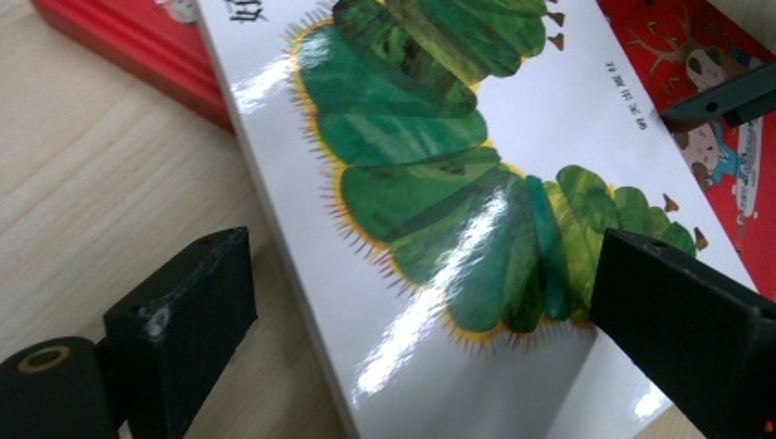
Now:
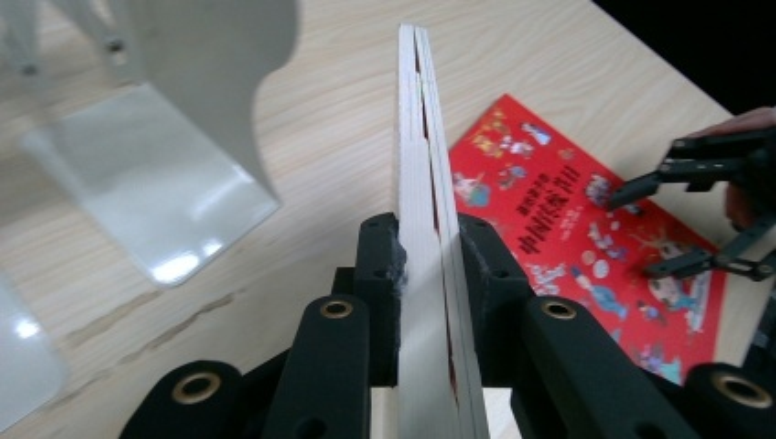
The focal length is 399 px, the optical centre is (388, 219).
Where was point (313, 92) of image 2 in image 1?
out of view
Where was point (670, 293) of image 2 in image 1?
[706, 151]
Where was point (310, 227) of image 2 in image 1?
out of view
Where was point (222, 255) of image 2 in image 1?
out of view
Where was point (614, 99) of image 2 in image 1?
out of view
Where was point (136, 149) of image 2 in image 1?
out of view
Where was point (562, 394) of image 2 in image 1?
on the gripper
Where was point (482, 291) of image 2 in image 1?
on the gripper
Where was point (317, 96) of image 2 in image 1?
out of view
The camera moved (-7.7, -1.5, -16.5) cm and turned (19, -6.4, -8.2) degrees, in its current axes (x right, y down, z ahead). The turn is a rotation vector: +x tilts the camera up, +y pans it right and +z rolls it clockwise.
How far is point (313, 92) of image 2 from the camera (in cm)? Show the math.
Match in image 1: out of view, so can't triangulate
Depth by eye ≈ 32.2 cm
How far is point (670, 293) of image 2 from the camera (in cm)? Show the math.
Match in image 1: (706, 151)
Lens distortion: small
Corrected for the turn = (706, 151) rotated by (-19, 6.4, 8.2) degrees = (791, 340)
Parallax in x = 791 - 670 = 121 px
Pixels from centre = 791 - 388 = 403 px
Depth = (focal length · move right - pixels from centre · move ahead) / parallax = (399 · (-7.7) - 403 · (-16.5)) / 121 = (-3072.3 - (-6649.5)) / 121 = 3577.2 / 121 = 29.6 cm
